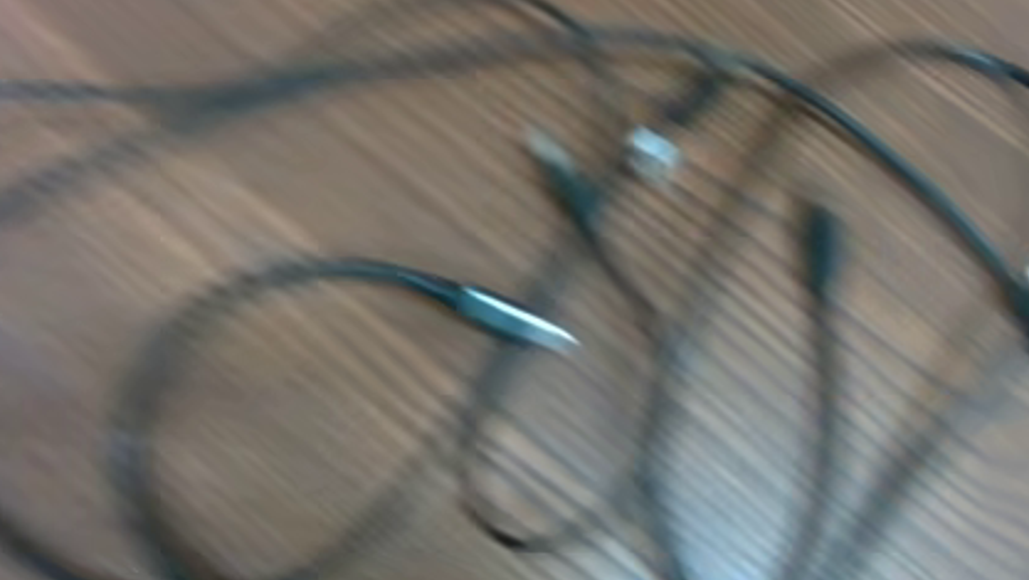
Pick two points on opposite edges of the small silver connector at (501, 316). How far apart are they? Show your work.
Real size ≈ 3.8 cm
Opposite edges: (457, 294), (566, 348)
Apparent size = √((566 - 457)² + (348 - 294)²) = 122 px
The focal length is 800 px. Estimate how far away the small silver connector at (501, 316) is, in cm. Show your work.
Distance = focal length × real size / apparent size = 800 × 3.8 / 122 = 24.9 cm
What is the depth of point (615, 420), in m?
0.255
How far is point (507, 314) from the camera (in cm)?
25.3
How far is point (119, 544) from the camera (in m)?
0.220
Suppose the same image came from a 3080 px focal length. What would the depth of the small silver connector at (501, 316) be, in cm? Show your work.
Distance = focal length × real size / apparent size = 3080 × 3.8 / 122 = 95.9 cm
